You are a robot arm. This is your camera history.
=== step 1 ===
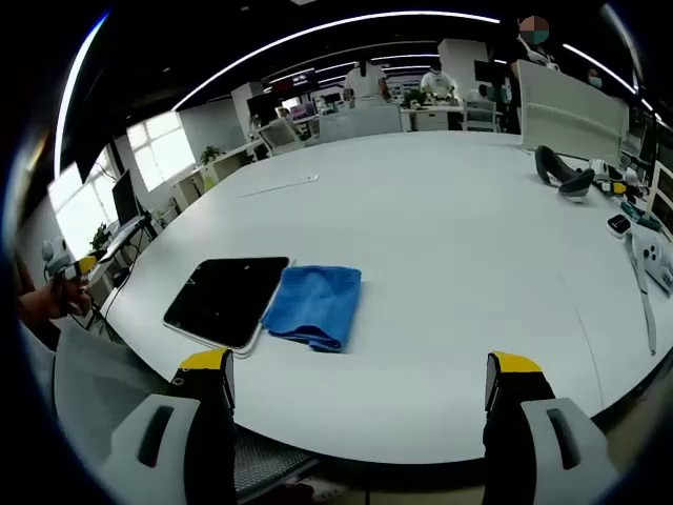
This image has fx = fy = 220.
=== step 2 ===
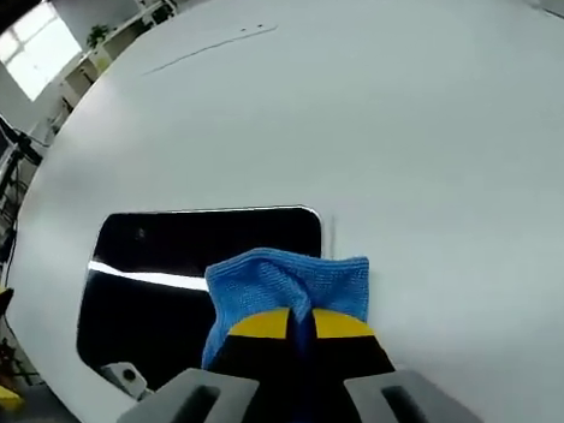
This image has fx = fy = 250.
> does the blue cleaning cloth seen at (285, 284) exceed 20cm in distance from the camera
No
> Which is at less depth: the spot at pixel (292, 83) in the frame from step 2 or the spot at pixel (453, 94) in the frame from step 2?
Between the spot at pixel (292, 83) in the frame from step 2 and the spot at pixel (453, 94) in the frame from step 2, the one closer to the camera is the spot at pixel (453, 94) in the frame from step 2.
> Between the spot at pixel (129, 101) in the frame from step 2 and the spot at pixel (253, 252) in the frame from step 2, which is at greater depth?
Of the spot at pixel (129, 101) in the frame from step 2 and the spot at pixel (253, 252) in the frame from step 2, the one with the larger depth is the spot at pixel (129, 101) in the frame from step 2.
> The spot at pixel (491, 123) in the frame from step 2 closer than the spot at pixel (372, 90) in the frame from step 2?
Yes
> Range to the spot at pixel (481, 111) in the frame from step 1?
Measured from the camera, the spot at pixel (481, 111) in the frame from step 1 is 201.1cm away.
